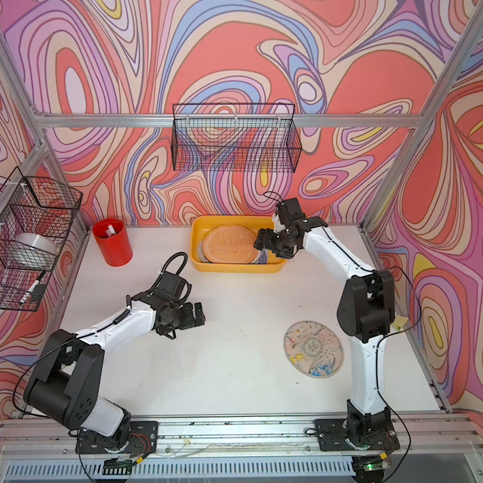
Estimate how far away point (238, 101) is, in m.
0.90
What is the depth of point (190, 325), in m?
0.80
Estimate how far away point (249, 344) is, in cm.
91.7
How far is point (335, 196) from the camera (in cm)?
116.0
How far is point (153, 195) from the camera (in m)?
1.16
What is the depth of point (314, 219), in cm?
73.8
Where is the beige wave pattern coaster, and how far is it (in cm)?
(312, 348), 89.8 cm
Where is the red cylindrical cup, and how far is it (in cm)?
(112, 236), 102.0 cm
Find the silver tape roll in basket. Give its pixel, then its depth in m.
(30, 250), 0.709 m
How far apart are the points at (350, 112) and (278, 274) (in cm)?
57.1
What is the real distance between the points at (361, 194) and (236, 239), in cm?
52.3
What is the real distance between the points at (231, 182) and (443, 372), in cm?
90.1
